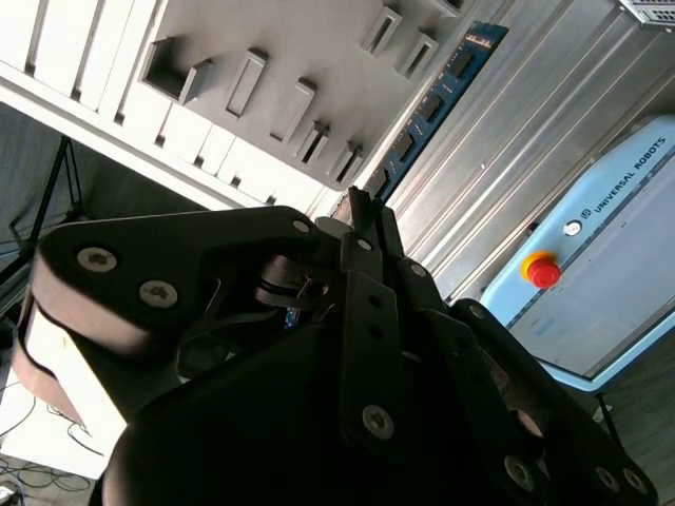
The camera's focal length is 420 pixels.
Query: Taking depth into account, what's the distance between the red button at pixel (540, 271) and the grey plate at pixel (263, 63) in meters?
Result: 0.317 m
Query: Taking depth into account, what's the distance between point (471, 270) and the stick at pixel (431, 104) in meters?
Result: 0.342 m
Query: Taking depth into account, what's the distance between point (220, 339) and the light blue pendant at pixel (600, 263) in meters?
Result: 0.445 m
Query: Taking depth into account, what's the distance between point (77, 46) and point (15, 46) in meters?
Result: 0.053 m
